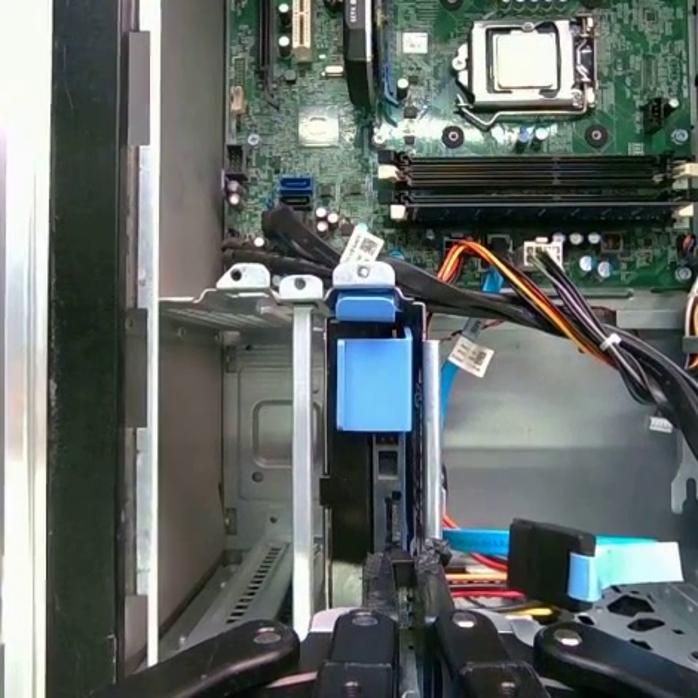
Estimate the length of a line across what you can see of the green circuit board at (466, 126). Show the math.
Real size ≈ 24.2 cm
Opposite edges: (227, 126), (689, 126)
Size in pixels = 689 − 227 = 462 px
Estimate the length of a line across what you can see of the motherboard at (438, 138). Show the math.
Real size ≈ 24.1 cm
Opposite edges: (227, 138), (689, 138)
Size in pixels = 689 − 227 = 462 px
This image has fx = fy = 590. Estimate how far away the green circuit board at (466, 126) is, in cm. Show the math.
Depth = focal length × real size / size in pixels = 590 × 24.2 / 462 = 30.9 cm
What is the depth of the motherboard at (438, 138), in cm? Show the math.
Depth = focal length × real size / size in pixels = 590 × 24.1 / 462 = 30.8 cm
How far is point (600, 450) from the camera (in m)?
0.318
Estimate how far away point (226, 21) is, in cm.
31.3
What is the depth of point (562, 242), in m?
0.283
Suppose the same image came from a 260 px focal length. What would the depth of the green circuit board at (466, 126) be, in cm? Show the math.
Depth = focal length × real size / size in pixels = 260 × 24.2 / 462 = 13.6 cm
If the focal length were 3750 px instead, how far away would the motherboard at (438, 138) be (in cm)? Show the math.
Depth = focal length × real size / size in pixels = 3750 × 24.1 / 462 = 195.6 cm
